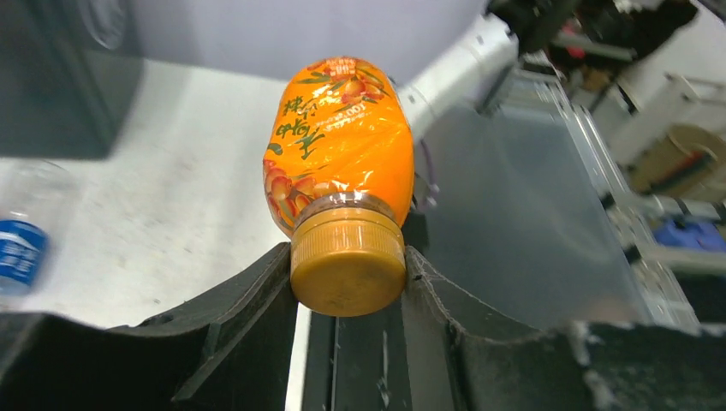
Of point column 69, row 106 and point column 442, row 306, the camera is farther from point column 69, row 106.
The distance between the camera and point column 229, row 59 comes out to 77.6 cm.
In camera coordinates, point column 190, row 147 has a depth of 61.1 cm.
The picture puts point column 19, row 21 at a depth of 37.2 cm.
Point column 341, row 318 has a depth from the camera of 49.3 cm.
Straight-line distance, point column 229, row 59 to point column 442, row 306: 82.5 cm.
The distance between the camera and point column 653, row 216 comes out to 72.7 cm.
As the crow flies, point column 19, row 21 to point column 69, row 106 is 11.7 cm.
